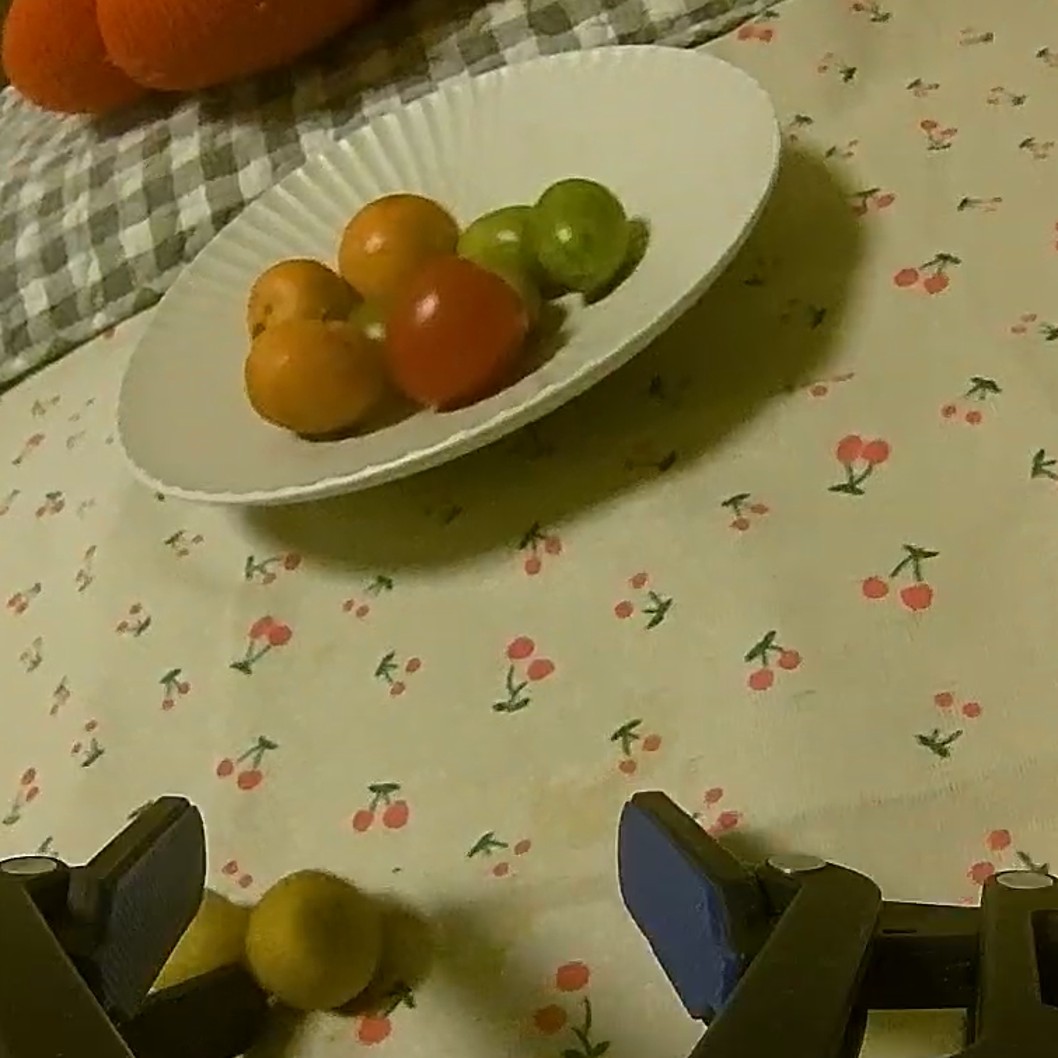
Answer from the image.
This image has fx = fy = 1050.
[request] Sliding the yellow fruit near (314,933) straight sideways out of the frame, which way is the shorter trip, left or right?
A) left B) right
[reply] A
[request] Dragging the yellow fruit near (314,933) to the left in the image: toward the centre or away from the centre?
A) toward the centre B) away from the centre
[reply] B
